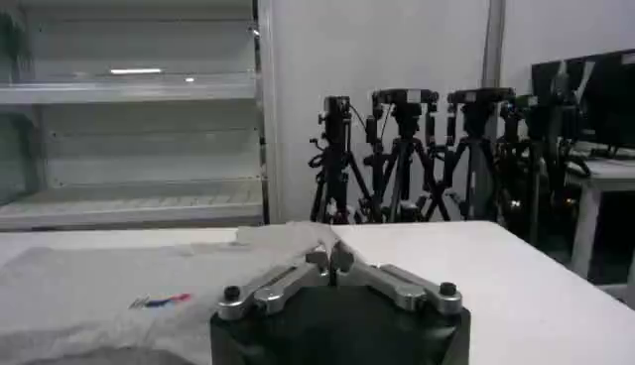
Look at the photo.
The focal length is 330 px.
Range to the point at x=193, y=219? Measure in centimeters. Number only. 106.5
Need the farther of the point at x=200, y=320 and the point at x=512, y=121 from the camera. point at x=512, y=121
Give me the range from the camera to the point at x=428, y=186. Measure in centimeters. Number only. 131.4
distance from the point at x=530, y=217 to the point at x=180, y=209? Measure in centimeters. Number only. 124.2
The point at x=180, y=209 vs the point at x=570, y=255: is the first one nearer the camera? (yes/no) Yes
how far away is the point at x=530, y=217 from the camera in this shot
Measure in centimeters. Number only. 122.6
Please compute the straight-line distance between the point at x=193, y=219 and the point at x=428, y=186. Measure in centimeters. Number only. 88.3
